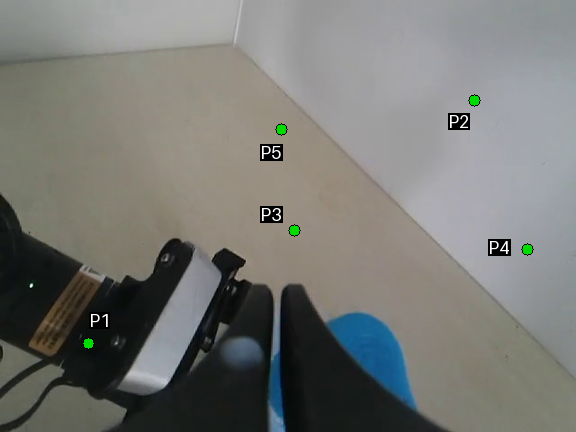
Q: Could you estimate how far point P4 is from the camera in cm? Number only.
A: 46.7
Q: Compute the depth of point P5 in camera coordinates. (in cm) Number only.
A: 66.0
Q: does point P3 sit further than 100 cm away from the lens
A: nope
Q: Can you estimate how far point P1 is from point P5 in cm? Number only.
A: 47.7
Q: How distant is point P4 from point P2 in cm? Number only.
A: 16.5
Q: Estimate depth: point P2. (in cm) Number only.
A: 46.3
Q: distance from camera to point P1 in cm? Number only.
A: 22.7
